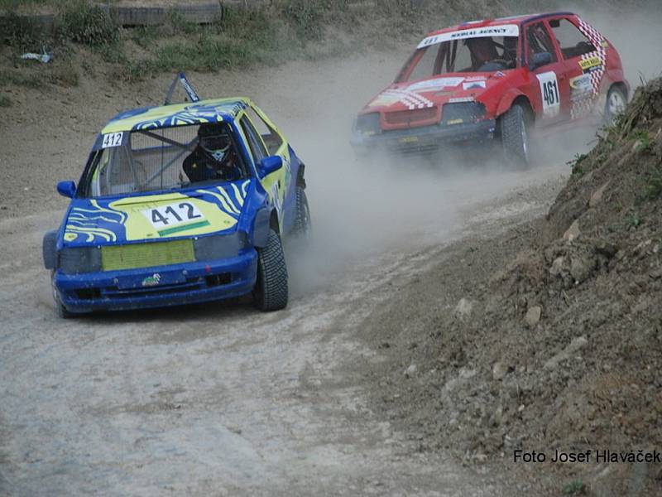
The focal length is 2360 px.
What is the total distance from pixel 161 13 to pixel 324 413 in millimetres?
30539

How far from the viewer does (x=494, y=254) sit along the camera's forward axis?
17.1m

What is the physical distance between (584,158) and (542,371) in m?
5.57

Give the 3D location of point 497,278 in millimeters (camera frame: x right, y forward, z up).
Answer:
(1017, 14383, -184)

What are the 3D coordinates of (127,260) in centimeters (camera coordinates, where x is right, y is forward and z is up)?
(-146, 1684, -9)

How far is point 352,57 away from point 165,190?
29419 millimetres

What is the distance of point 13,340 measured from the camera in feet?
54.4

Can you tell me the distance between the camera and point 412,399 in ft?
41.8

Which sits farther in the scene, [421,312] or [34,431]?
[421,312]

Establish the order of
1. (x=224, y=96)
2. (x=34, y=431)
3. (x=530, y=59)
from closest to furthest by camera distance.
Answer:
(x=34, y=431), (x=530, y=59), (x=224, y=96)

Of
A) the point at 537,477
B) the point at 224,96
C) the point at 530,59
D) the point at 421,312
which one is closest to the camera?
the point at 537,477

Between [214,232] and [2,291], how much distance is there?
3.51 meters

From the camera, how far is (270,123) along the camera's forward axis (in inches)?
839

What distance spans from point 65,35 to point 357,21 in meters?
11.6

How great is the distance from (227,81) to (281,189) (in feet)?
72.0

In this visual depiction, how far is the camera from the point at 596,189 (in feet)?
49.2

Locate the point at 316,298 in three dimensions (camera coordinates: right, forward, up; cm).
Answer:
(-11, 1794, -38)

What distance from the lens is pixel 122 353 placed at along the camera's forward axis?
1553 centimetres

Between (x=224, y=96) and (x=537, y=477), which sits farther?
(x=224, y=96)

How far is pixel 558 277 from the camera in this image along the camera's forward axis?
13.2 metres

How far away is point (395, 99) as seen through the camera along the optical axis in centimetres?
2745

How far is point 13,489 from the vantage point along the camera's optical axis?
36.3ft

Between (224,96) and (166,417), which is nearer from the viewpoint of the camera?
(166,417)
